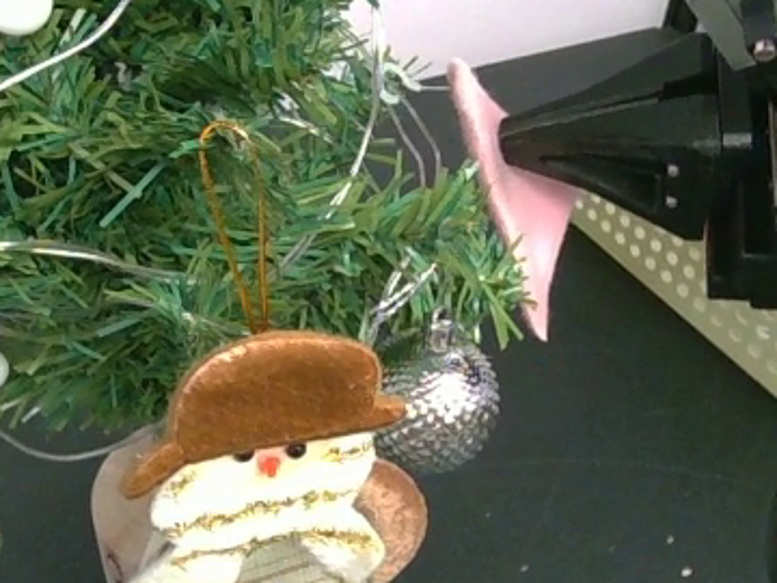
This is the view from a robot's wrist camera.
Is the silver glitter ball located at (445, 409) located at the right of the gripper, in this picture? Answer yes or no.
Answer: yes
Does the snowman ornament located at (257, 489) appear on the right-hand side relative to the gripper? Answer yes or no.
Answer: no
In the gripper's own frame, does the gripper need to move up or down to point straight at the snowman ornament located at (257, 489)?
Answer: down
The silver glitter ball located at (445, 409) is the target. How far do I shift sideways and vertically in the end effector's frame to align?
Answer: right 18 mm, down 94 mm
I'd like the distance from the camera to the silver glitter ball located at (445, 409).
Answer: 257 mm
